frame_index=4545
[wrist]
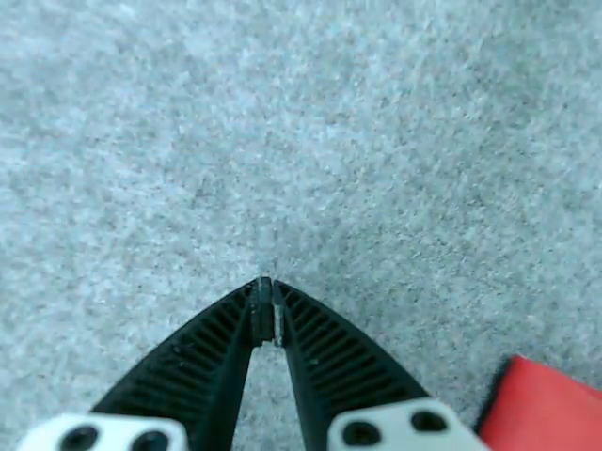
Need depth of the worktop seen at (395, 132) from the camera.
Approximately 126 mm
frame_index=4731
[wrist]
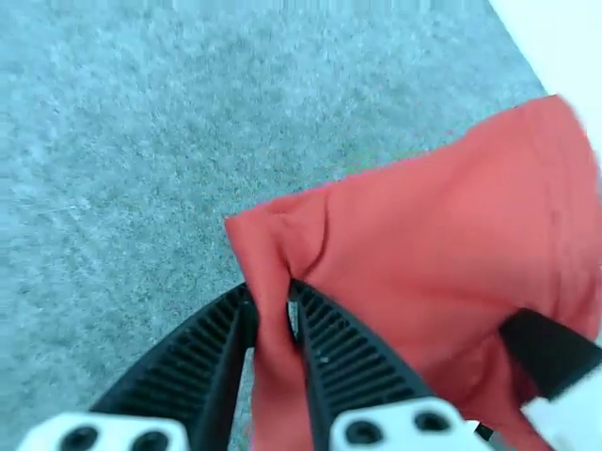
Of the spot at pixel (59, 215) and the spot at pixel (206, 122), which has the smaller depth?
The spot at pixel (59, 215)
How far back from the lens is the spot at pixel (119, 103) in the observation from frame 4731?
Approximately 259 mm
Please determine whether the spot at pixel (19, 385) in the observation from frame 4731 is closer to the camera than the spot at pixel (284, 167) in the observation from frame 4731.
Yes
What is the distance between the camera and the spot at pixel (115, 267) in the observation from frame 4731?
Approximately 234 mm
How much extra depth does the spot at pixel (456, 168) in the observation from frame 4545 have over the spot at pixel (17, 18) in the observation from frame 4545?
Approximately 21 mm
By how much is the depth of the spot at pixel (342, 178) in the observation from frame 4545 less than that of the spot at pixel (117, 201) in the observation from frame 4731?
115 mm
